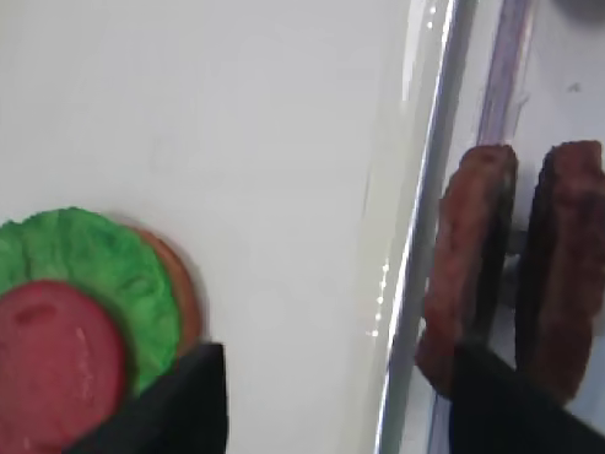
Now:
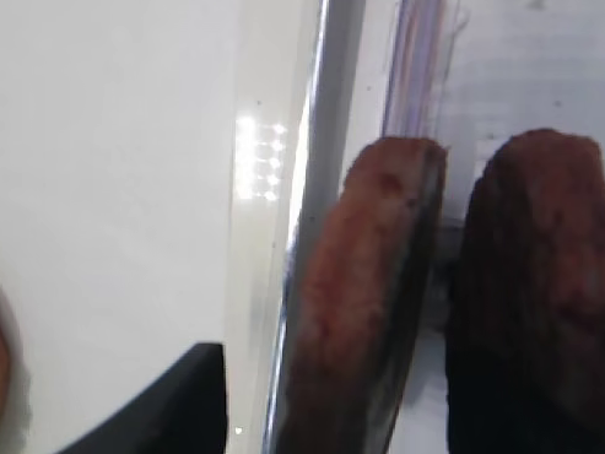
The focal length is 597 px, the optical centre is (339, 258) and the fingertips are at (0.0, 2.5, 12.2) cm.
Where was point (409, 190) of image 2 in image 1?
[499, 163]
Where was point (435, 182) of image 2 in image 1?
[510, 181]
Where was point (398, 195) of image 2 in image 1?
[493, 164]
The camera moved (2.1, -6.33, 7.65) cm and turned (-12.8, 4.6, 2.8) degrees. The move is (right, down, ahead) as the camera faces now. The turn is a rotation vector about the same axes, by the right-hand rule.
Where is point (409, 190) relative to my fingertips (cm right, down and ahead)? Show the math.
Same point in image 1: (499, 163)
Lens distortion: small
With the camera's turn undone = (499, 163) rotated by (12.8, -4.6, -2.8) degrees = (449, 15)
Shift in y = 15 − 190 = -175 px
Pixels from centre = 15 − 258 = -243 px
Depth = (focal length × move down − pixels from centre × move ahead) ÷ shift = (597 × (-6.33) − (-243) × 7.65) ÷ (-175) = (-3779.01 − (-1858.95)) ÷ (-175) = -1920.06 ÷ (-175) = 11.0 cm
Right of the camera = (x − centre x) × depth ÷ focal length = (409 − 339) × 11.0 ÷ 597 = 1.3 cm
Down from the camera = (y − centre y) × depth ÷ focal length = (190 − 258) × 11.0 ÷ 597 = -1.3 cm
Offset = (right, down, depth) − fingertips = (1.3, -1.3, 11.0) − (0.0, 2.5, 12.2) = (1.3, -3.8, -1.2) cm
Between the fingers? no
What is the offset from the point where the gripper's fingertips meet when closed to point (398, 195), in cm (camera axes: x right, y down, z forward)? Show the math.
Same point in image 1: (493, 164)
Lens distortion: small
With the camera's turn undone = (493, 164) rotated by (12.8, -4.6, -2.8) degrees = (442, 16)
Shift in y = 16 − 195 = -179 px
Pixels from centre = 16 − 258 = -242 px
Depth = (focal length × move down − pixels from centre × move ahead) ÷ shift = (597 × (-6.33) − (-242) × 7.65) ÷ (-179) = (-3779.01 − (-1851.3)) ÷ (-179) = -1927.71 ÷ (-179) = 10.8 cm
Right of the camera = (x − centre x) × depth ÷ focal length = (398 − 339) × 10.8 ÷ 597 = 1.1 cm
Down from the camera = (y − centre y) × depth ÷ focal length = (195 − 258) × 10.8 ÷ 597 = -1.1 cm
Offset = (right, down, depth) − fingertips = (1.1, -1.1, 10.8) − (0.0, 2.5, 12.2) = (1.1, -3.6, -1.4) cm
Between the fingers? no
